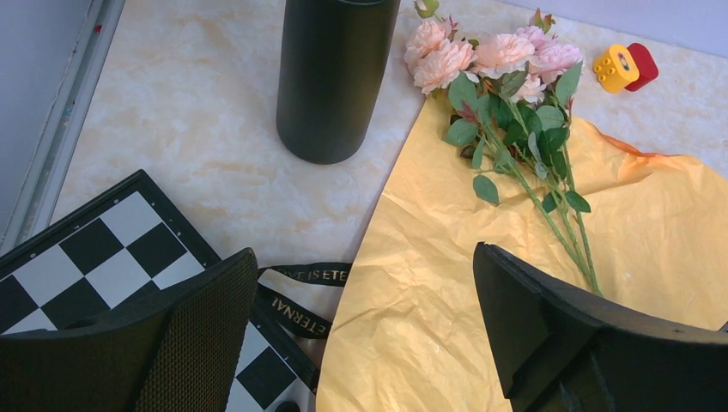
| camera-to-surface at (356, 64) distance | 10.6 in |
| closest to lens, the surface at (291, 310) or the surface at (669, 129) | the surface at (291, 310) |
| the surface at (117, 106) depth | 15.0 in |
| the surface at (232, 352) z-depth | 4.7 in |
| the surface at (35, 185)–the surface at (117, 106) distance | 4.3 in |
